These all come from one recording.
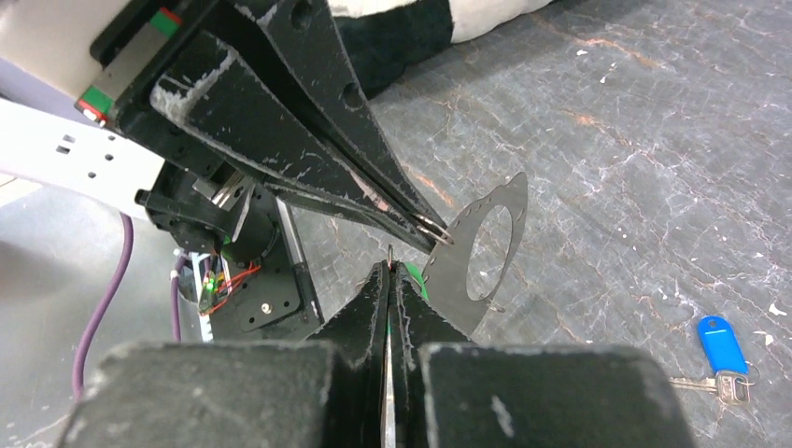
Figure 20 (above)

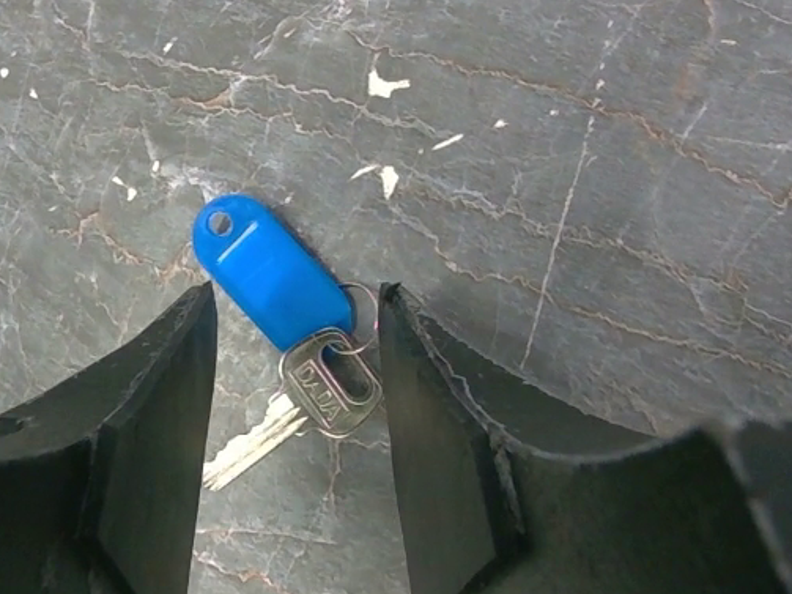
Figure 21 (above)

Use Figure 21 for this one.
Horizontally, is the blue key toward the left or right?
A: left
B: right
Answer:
A
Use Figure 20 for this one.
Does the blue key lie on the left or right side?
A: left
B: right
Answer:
B
